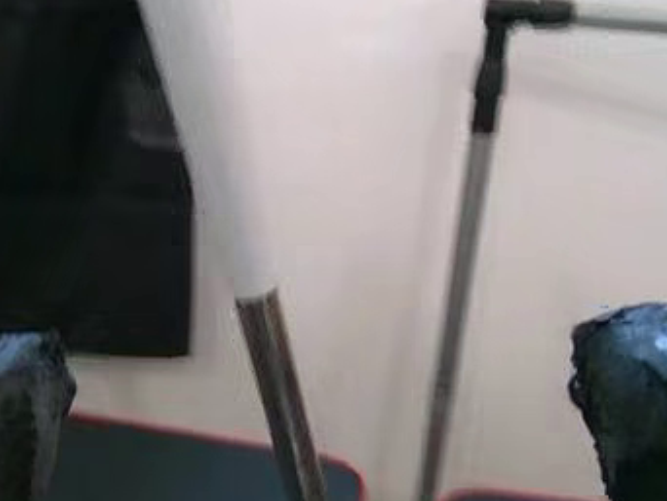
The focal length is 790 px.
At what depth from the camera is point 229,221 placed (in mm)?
252

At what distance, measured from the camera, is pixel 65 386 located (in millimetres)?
103

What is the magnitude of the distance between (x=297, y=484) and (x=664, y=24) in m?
0.489

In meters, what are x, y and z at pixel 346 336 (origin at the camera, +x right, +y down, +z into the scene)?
(0.012, 0.099, 0.906)

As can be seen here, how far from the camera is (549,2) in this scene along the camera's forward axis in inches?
25.69

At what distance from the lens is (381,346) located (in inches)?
35.82

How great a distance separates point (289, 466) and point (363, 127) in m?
0.513

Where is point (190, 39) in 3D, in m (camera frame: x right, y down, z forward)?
(-0.040, -0.058, 0.217)

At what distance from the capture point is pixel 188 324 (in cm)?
84.9

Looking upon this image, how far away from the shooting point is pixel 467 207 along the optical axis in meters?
0.719

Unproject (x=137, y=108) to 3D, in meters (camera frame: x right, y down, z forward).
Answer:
(-0.191, -0.138, 0.751)

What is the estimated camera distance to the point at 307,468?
13.15 inches

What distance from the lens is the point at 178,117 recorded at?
23.5cm

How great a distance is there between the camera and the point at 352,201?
0.833m
